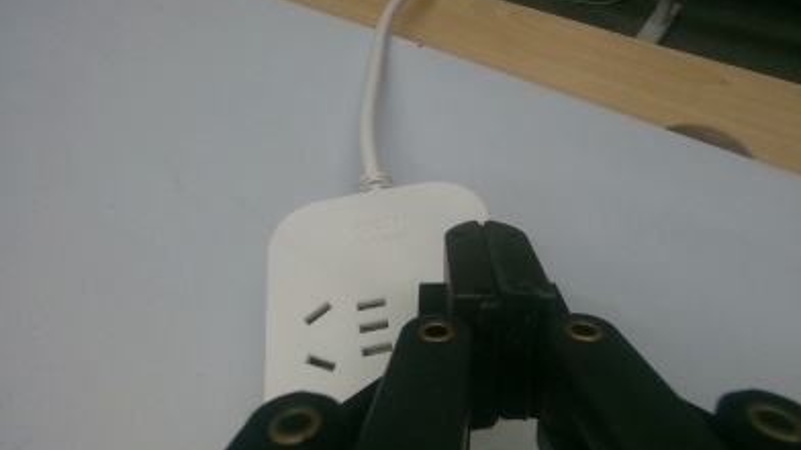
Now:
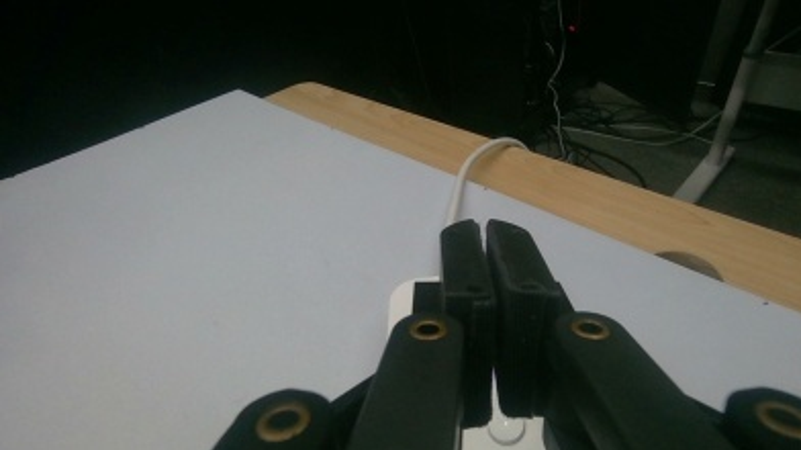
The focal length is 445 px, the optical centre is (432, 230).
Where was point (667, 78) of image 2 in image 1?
out of view
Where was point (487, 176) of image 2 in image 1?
[420, 30]
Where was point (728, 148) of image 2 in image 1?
[674, 5]
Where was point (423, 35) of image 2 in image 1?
out of view
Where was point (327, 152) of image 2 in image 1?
[176, 2]
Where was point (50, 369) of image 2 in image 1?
out of view
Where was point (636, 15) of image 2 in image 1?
out of view
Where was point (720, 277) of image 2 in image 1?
[751, 155]
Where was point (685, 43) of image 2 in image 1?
out of view
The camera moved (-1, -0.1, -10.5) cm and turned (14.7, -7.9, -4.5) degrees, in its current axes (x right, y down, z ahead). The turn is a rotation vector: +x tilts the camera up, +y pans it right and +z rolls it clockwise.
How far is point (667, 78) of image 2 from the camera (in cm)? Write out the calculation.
In image 1: out of view, so can't triangulate
Depth by eye ~ 162.5 cm
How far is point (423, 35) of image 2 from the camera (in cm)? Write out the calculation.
In image 1: out of view, so can't triangulate
Depth by eye ~ 153.6 cm
